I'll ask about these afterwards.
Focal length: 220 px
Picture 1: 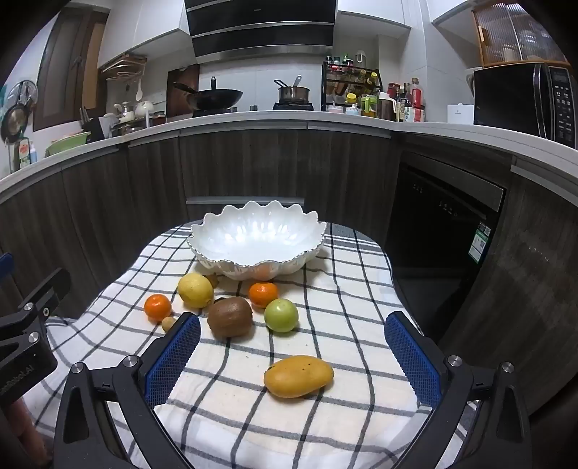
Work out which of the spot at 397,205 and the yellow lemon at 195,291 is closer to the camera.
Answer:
The yellow lemon at 195,291 is in front.
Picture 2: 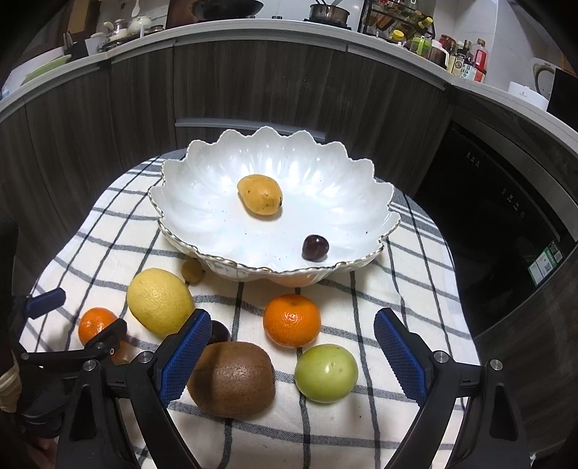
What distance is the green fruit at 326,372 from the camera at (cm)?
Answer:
Approximately 13.4 centimetres.
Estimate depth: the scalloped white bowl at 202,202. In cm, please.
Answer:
27.6 centimetres.
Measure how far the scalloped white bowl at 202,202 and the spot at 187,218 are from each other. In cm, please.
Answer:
My estimate is 4.4 centimetres.
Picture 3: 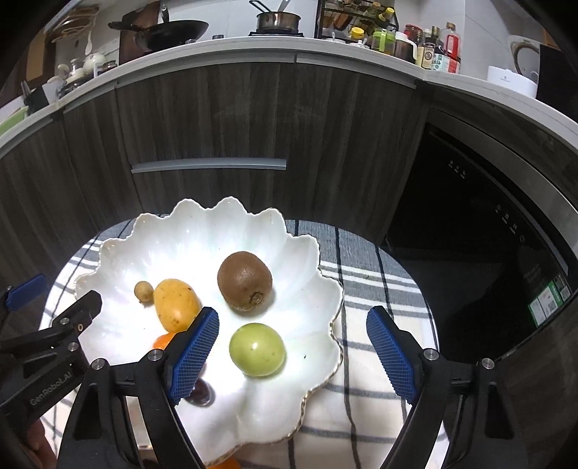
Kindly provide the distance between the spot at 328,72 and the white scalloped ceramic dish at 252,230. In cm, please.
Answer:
~51.9 centimetres
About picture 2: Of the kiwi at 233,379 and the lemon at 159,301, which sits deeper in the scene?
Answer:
Probably the lemon.
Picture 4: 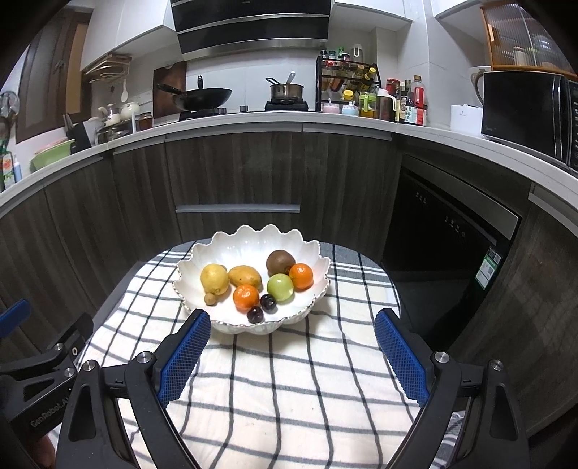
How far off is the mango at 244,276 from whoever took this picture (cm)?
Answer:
Roughly 40.4 centimetres from the viewpoint.
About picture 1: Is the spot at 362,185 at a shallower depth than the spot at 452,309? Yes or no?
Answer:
no
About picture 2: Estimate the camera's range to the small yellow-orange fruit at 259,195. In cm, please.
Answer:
That's 25.4 centimetres.
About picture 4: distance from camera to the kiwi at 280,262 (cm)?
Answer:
Close to 42.6 centimetres.
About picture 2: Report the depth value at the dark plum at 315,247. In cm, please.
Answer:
Around 22.5 centimetres.
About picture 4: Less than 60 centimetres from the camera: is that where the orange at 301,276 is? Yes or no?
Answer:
yes
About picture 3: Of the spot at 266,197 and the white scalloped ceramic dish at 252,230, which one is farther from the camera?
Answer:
Farther: the spot at 266,197
